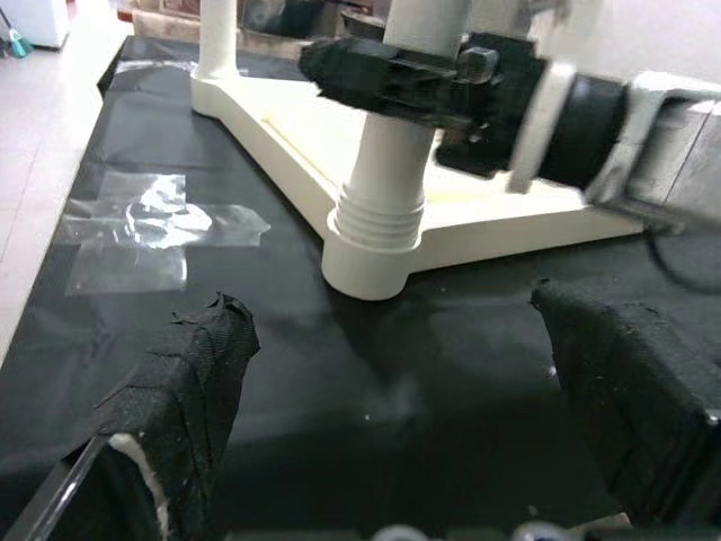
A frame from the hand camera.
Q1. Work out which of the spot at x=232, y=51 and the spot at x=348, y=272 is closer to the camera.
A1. the spot at x=348, y=272

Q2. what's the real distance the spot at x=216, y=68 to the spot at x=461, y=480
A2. 18.1 inches

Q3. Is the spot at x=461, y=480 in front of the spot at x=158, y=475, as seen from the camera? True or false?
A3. false

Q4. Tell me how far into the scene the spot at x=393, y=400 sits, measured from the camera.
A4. 8.5 inches

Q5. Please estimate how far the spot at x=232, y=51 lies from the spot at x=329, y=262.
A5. 13.1 inches

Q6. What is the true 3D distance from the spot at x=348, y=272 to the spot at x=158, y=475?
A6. 7.9 inches

